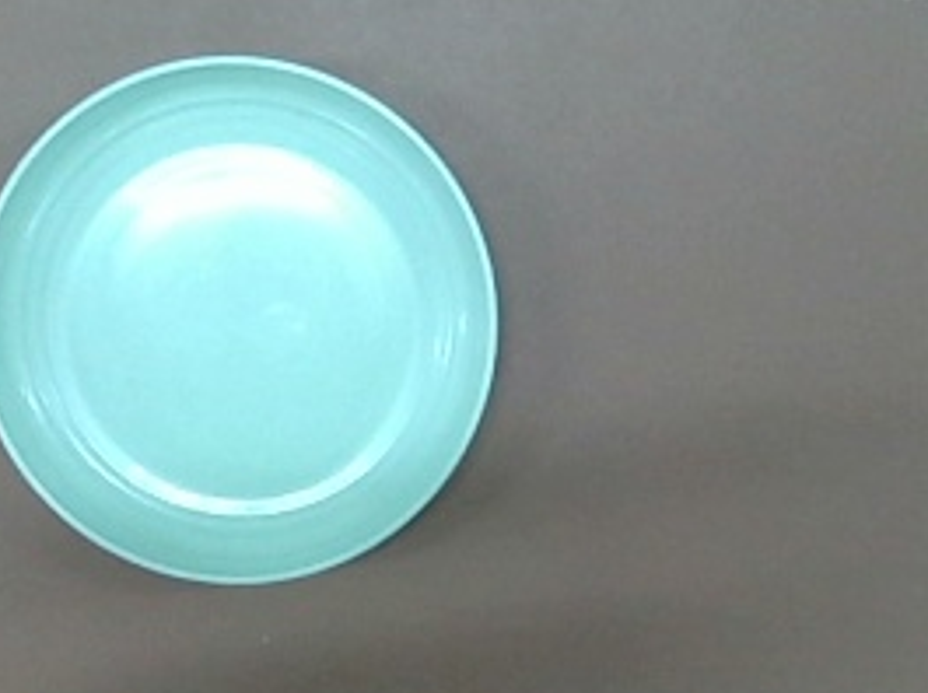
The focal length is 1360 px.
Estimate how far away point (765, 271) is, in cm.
52.1
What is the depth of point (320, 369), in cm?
52.6
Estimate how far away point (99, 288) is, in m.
0.522
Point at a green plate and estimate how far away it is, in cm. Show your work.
Position in the image: (236, 320)
Endpoints: (234, 57), (234, 582)
Size in the image = 582 − 57 = 525 px
Real size ≈ 19.7 cm
Depth = focal length × real size ÷ size in the image = 1360 × 19.7 ÷ 525 = 51.0 cm
